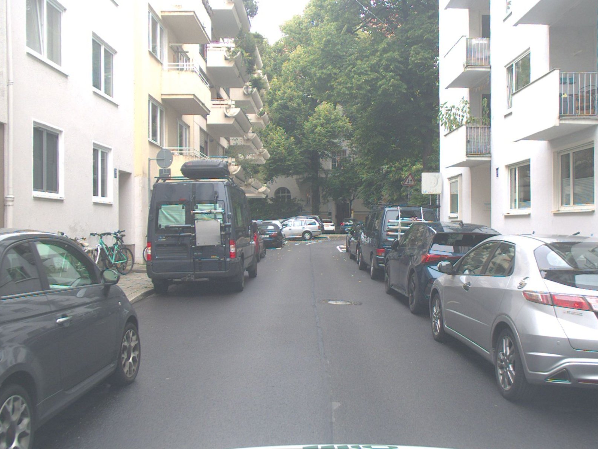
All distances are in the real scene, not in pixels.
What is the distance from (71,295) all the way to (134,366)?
1.46 metres

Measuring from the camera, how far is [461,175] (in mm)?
21826

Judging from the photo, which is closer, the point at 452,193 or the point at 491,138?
the point at 491,138

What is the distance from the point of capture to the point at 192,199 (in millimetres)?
12740

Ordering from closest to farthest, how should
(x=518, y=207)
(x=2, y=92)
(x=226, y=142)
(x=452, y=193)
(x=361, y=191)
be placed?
(x=2, y=92)
(x=518, y=207)
(x=452, y=193)
(x=226, y=142)
(x=361, y=191)

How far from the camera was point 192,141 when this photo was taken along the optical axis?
27016 mm

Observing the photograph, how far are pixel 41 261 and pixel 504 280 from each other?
4227 mm

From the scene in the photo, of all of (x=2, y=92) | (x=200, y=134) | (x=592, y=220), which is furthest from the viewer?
(x=200, y=134)

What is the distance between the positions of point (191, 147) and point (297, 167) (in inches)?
1251

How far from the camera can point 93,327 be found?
16.0 ft

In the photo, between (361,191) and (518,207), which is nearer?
(518,207)

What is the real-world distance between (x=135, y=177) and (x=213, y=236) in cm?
770

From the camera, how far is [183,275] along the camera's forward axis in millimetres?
12634

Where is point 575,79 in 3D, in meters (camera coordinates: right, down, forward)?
(5.52, -2.75, 11.86)

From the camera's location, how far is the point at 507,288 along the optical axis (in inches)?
221

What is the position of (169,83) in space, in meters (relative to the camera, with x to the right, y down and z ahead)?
(-4.62, -4.80, 21.66)

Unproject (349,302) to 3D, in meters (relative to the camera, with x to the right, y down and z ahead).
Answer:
(0.98, 1.43, 11.66)

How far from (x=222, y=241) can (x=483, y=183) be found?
1149cm

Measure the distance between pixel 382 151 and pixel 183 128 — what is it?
12.1 m

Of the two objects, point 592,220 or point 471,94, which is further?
point 471,94

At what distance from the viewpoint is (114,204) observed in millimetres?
17132

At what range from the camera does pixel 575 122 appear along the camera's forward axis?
11.7 metres

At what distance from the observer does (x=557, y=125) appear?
38.5ft
